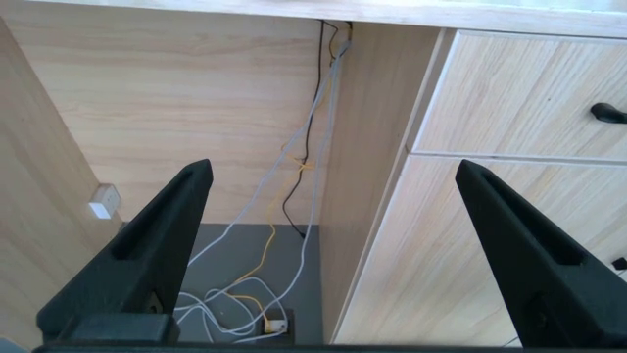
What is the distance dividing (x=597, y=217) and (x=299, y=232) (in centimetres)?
89.7

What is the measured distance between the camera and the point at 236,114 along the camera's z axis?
2.884 ft

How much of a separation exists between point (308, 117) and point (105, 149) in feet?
1.958

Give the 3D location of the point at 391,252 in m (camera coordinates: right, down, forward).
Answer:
(0.104, 0.088, 0.456)

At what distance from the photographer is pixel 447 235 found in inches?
16.58

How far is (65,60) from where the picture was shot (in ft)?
2.538

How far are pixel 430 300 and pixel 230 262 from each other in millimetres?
725

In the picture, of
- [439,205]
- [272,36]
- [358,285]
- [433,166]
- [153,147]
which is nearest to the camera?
[433,166]

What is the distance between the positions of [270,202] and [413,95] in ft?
2.819

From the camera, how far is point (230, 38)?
740mm

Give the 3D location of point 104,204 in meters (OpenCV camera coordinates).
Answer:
(-0.631, 0.049, 1.005)

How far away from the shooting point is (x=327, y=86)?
805mm

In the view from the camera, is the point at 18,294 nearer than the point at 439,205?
No

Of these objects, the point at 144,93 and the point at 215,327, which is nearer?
the point at 144,93

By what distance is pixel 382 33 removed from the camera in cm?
46.1

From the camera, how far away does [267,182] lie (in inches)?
41.96

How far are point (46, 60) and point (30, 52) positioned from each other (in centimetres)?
3.0

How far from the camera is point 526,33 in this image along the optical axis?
229 millimetres

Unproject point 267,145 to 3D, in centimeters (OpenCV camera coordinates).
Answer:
(-13.3, -11.9, 95.5)

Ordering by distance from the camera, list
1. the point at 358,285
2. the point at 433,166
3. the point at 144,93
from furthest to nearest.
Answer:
the point at 144,93 → the point at 358,285 → the point at 433,166

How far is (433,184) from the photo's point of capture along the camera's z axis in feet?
1.140

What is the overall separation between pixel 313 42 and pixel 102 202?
768 millimetres

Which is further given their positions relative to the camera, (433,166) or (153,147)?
(153,147)
